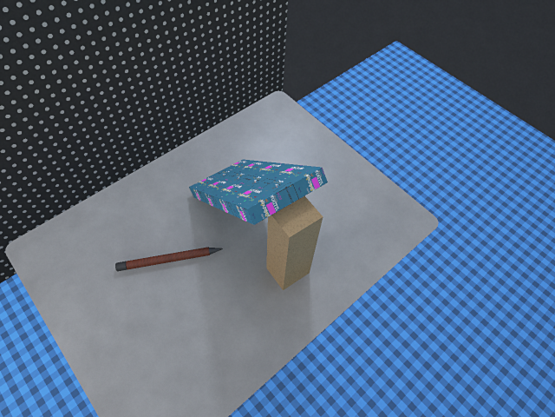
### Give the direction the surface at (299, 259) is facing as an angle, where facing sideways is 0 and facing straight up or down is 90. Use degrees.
0°

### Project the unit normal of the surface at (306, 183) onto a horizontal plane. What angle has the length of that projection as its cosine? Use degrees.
43°

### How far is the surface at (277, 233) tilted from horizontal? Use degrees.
90°

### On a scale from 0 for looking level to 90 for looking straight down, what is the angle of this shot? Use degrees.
57°

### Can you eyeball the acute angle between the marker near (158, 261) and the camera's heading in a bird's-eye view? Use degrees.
75°

